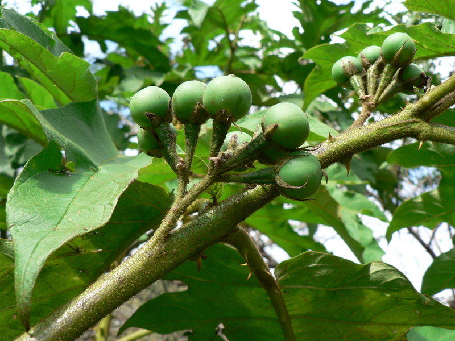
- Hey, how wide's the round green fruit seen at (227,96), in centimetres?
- 1.2 cm
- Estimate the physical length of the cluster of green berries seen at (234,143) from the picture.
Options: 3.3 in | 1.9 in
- 1.9 in
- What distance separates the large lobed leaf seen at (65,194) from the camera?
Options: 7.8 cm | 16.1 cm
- 16.1 cm
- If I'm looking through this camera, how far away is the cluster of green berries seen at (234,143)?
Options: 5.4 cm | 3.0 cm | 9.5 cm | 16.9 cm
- 16.9 cm
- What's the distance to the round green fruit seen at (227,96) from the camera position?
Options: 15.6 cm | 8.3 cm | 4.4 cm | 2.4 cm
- 15.6 cm
